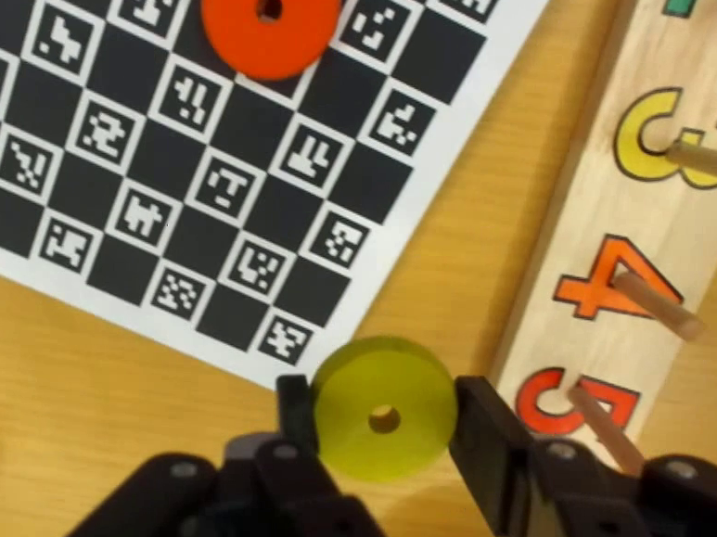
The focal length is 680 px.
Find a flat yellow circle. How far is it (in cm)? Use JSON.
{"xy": [383, 382], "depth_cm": 15.9}
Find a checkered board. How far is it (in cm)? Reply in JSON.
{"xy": [92, 157], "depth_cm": 21.2}
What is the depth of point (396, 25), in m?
0.191
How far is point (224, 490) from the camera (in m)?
0.122
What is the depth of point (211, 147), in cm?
20.8
